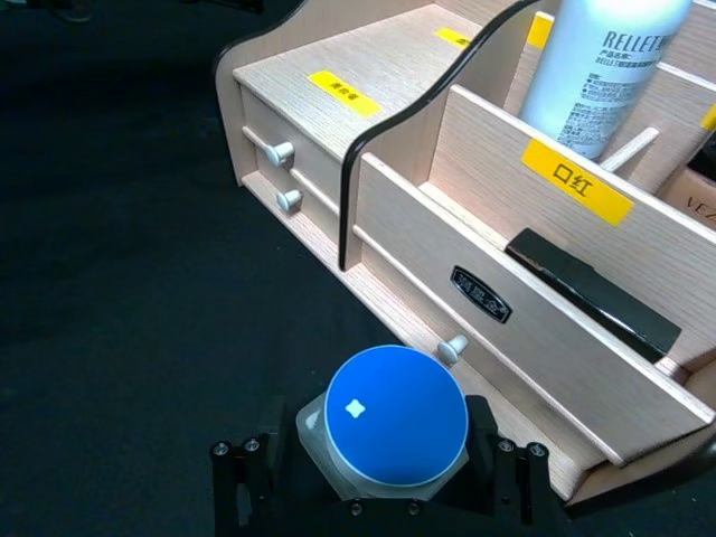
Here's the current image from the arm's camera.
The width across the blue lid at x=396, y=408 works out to 0.05 metres.
